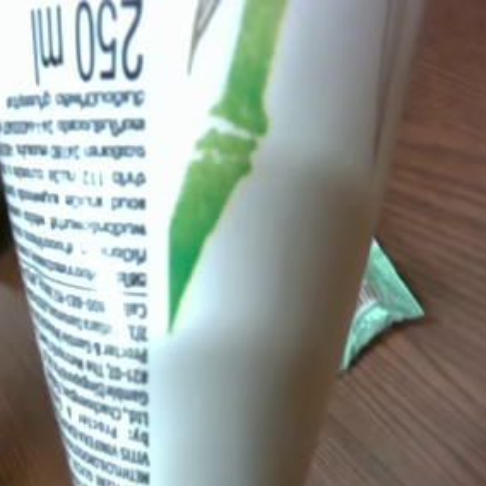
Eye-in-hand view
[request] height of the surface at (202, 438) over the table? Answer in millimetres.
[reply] 311 millimeters.
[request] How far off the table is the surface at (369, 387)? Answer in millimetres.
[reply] 0 millimeters.
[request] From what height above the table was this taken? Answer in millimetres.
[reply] 362 millimeters.
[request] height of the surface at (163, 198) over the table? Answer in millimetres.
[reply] 323 millimeters.
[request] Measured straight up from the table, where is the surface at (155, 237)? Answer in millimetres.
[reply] 322 millimeters.
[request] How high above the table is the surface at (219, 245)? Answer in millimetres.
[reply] 318 millimeters.
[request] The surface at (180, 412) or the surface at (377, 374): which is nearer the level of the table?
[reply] The surface at (377, 374).
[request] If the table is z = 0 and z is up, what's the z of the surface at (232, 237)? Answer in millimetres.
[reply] 318 millimeters.
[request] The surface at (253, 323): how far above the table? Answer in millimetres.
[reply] 313 millimeters.
